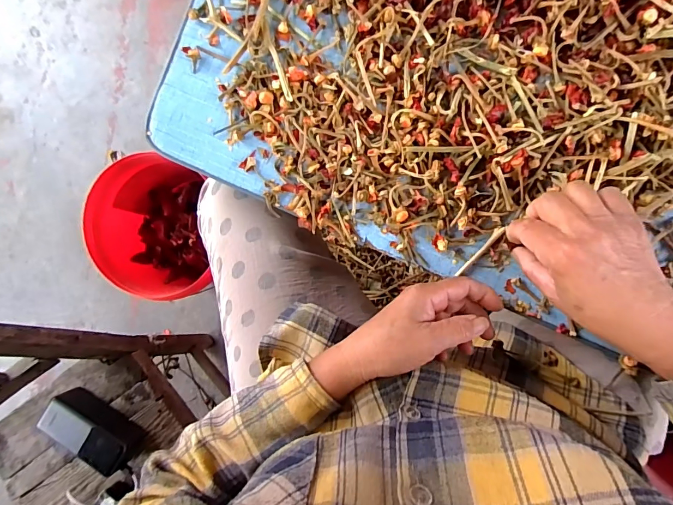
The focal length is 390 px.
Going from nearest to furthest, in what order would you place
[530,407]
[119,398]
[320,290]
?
1. [530,407]
2. [320,290]
3. [119,398]

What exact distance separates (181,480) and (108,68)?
98.6 cm

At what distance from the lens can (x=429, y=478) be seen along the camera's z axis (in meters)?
0.228

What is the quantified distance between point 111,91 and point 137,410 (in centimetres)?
77.3

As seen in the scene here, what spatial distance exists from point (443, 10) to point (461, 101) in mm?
78

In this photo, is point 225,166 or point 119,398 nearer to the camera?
point 225,166

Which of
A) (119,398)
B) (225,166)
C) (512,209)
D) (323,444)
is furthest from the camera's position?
(119,398)

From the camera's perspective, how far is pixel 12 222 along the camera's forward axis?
1008mm

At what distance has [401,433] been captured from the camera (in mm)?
255

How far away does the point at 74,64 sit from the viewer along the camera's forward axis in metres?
0.981

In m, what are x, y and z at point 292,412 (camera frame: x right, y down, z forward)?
(-0.034, 0.124, 0.303)

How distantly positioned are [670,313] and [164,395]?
60.1cm

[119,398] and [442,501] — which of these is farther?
[119,398]

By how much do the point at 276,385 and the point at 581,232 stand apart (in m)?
0.256

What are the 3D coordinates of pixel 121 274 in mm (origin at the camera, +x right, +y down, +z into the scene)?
(-392, 40, 716)

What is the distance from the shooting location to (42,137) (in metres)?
1.003

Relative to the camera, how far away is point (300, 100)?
0.367m

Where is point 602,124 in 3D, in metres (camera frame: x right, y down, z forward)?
(0.214, -0.103, 0.315)

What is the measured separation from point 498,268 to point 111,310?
943mm

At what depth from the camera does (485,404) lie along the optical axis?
0.304 meters

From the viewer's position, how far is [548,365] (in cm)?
37.4

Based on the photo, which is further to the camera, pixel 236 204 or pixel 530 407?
pixel 236 204

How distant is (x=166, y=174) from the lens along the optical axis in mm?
810
